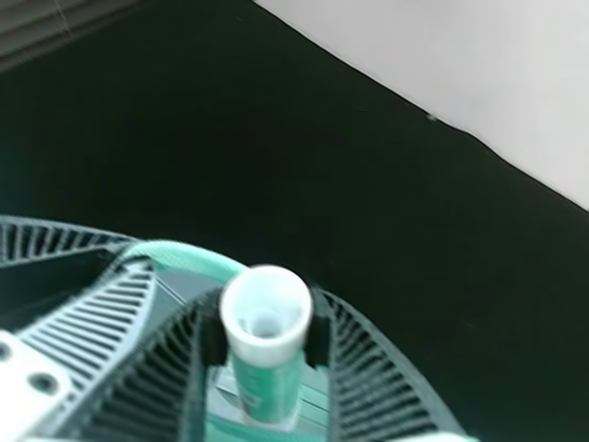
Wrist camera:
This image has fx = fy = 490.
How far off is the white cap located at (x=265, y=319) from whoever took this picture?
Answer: 5 inches
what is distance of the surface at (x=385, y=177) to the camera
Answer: 17 inches
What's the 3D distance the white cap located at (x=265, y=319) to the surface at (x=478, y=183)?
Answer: 14 inches
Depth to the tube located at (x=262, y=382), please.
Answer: 5 inches
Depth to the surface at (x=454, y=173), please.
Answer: 17 inches
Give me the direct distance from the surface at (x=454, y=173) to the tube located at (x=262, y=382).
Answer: 14 inches
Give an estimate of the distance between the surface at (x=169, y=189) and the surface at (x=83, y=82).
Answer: 7 inches
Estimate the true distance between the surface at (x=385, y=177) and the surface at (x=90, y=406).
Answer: 15 inches
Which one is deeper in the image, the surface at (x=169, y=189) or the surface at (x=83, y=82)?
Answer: The surface at (x=83, y=82)
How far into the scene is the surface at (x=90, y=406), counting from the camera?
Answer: 3 inches
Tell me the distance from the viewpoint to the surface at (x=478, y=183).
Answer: 17 inches
